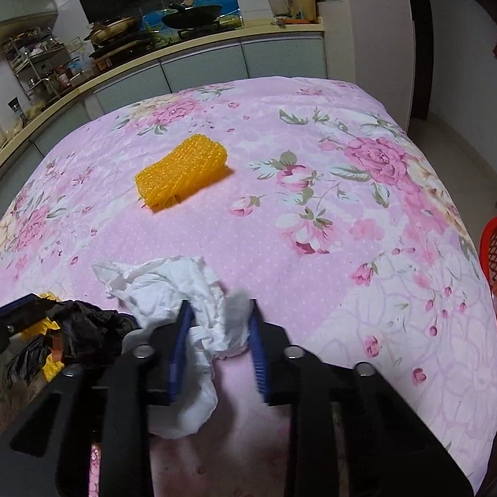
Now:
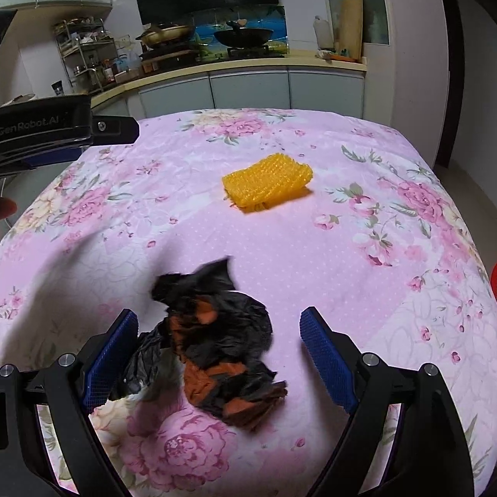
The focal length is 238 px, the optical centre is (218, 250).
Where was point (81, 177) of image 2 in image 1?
[30, 197]
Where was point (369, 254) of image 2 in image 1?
[297, 240]
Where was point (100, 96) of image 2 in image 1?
[55, 104]
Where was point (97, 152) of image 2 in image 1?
[45, 168]
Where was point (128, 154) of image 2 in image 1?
[69, 164]
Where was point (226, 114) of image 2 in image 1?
[161, 101]
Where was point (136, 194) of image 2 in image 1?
[69, 208]
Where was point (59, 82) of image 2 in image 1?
[15, 99]
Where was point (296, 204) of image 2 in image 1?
[212, 190]
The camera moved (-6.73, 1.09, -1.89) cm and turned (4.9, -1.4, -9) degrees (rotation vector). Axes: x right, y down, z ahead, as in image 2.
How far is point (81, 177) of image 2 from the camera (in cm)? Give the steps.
Match in image 1: (30, 197)
Lens distortion: too large to triangulate
Depth ≈ 34.4 cm
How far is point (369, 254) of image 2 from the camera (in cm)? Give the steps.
Match in image 1: (297, 240)
Lens distortion: too large to triangulate
Depth ≈ 16.0 cm
